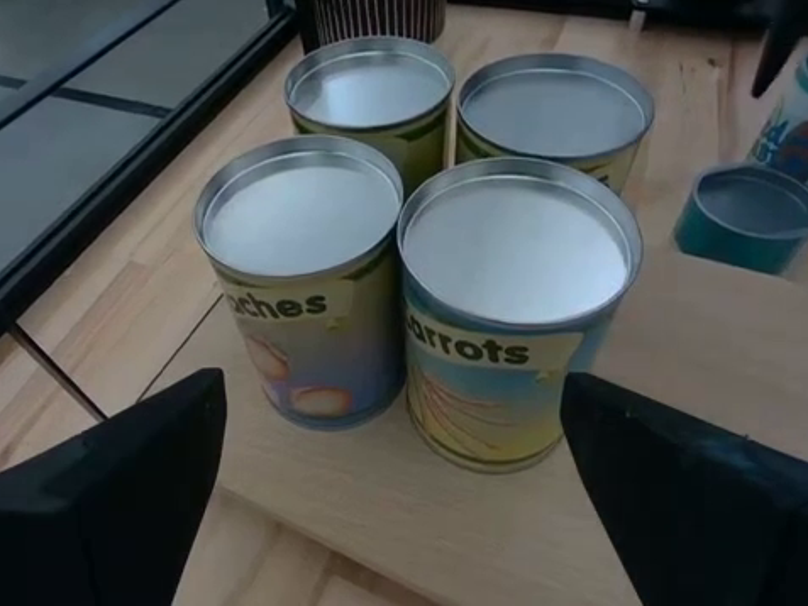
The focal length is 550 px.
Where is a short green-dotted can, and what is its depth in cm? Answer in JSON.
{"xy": [370, 87], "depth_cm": 21.6}
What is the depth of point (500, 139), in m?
0.189
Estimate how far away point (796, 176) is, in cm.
31.4
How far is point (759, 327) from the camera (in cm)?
24.6
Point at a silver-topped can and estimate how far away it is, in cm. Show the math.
Location: (558, 107)
Opposite edges: (460, 97), (646, 132)
Size in pixels = √((646 − 460)² + (132 − 97)²) = 189 px
Actual size ≈ 6.6 cm
Distance = focal length × actual size ÷ size in pixels = 550 × 6.6 ÷ 189 = 19.2 cm
